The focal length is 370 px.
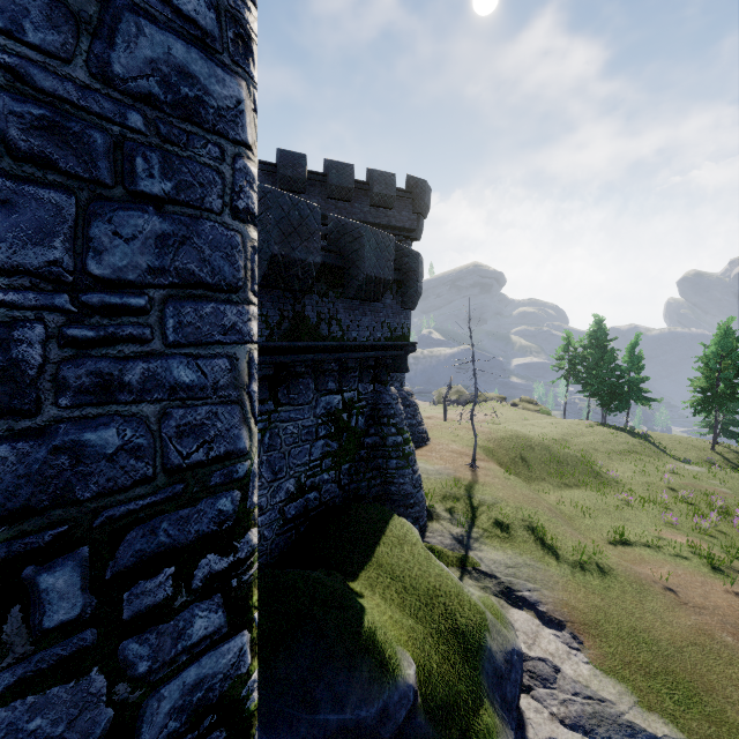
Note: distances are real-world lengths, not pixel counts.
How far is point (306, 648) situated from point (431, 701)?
2493mm

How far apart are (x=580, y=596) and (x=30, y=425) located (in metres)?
13.3

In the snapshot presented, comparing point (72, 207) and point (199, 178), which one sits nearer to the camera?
point (72, 207)

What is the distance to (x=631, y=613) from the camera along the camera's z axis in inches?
398

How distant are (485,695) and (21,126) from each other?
32.5 feet

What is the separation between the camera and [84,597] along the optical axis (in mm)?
1867

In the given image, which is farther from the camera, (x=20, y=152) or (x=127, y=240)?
(x=127, y=240)

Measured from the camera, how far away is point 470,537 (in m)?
12.9

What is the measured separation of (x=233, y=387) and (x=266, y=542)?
27.6 feet

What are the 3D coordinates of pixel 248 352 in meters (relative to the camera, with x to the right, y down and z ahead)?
(-0.82, -0.11, 2.53)

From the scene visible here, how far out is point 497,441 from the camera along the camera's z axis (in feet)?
79.8

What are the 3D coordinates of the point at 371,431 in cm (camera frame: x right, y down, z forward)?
(6, 209, 1250)

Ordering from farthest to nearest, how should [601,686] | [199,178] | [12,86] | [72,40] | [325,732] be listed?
[601,686] → [325,732] → [199,178] → [72,40] → [12,86]

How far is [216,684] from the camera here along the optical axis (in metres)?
2.54

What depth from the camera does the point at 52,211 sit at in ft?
5.36

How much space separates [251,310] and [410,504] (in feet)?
37.7

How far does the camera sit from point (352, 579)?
8930 mm

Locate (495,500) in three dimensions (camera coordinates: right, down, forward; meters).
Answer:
(5.30, 5.49, 15.49)

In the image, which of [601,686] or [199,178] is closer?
[199,178]

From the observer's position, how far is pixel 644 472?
937 inches

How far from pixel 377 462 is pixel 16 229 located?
38.4 ft

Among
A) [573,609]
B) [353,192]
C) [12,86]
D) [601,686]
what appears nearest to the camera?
[12,86]

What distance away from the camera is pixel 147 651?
84.3 inches
